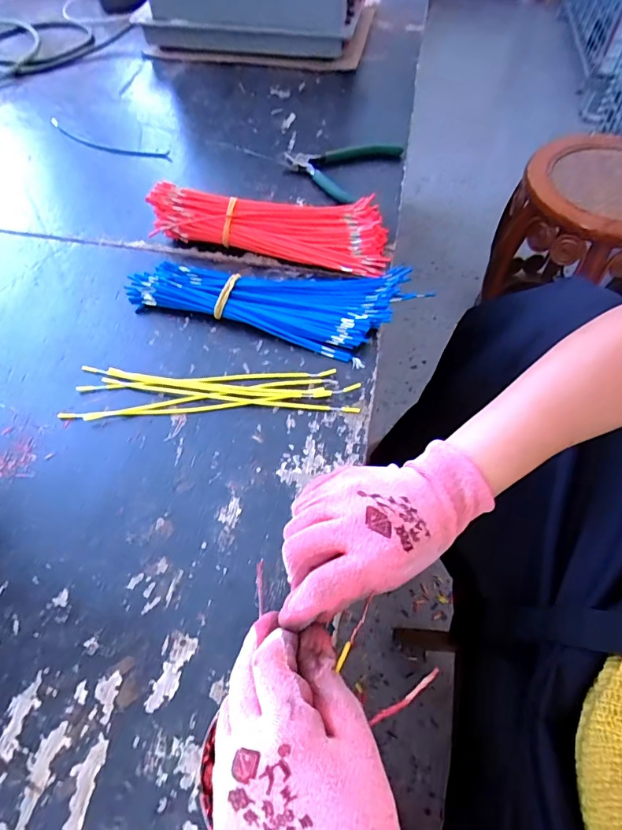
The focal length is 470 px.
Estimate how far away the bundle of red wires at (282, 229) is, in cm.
50.0
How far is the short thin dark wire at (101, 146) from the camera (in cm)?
64.0
